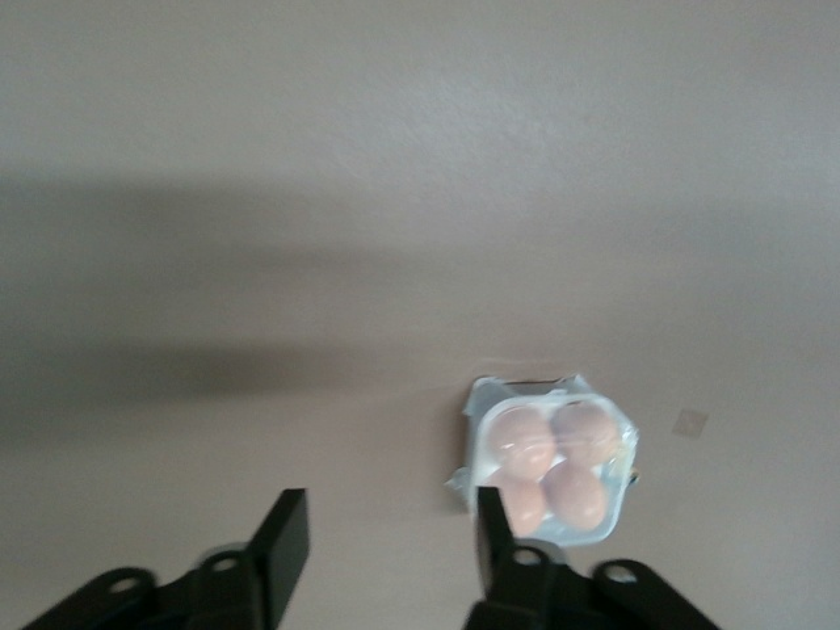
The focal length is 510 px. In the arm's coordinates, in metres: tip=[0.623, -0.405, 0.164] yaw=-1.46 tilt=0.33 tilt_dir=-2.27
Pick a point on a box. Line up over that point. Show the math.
Box: pixel (558, 465)
Where the gripper would land: (344, 335)
Gap right in the picture ≈ 0.137 m
Gap up in the picture ≈ -0.098 m
Picture right, in the arm's axes = (cos(yaw), sin(yaw)) = (cos(-1.46), sin(-1.46)) = (0.111, -0.994)
Picture up, in the arm's axes = (-sin(yaw), cos(yaw)) = (0.994, 0.111)
Move = gap right * picture right + gap up * picture up = 0.137 * (0.111, -0.994) + (-0.098) * (0.994, 0.111) = (-0.082, -0.147) m
Target = tip + move = (0.623, -0.405) + (-0.082, -0.147) = (0.541, -0.552) m
Length of the move = sqrt((-0.082)^2 + (-0.147)^2) = 0.168 m
Already lined up (within 0.02 m)? 0.168 >= 0.02, so no
